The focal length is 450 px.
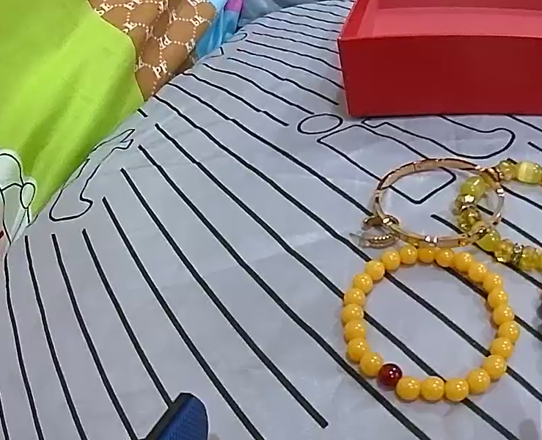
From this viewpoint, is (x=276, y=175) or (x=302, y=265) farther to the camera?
(x=276, y=175)

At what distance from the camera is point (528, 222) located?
0.166 meters

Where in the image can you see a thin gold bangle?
(391, 189)

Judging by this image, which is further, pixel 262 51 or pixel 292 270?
pixel 262 51

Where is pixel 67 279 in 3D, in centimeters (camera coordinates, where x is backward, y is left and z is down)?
(-21.3, 10.6, 2.7)

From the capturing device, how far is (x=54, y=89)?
0.309 m

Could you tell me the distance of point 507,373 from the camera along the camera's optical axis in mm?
122

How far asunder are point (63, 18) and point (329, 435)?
362 mm

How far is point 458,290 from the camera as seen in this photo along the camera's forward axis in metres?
0.152

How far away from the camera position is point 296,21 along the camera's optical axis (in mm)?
442

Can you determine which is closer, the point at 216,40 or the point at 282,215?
the point at 282,215

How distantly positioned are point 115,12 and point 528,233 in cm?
36.4

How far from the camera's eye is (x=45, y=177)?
0.978 ft

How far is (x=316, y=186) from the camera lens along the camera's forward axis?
8.43 inches

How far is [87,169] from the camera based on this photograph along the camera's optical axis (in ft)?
0.961

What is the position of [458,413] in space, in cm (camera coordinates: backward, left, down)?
(-11.7, -5.4, 5.8)

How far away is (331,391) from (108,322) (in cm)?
10.3

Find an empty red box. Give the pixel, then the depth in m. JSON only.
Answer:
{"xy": [526, 83], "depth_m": 0.208}

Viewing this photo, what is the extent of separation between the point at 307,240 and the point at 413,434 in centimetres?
9.5
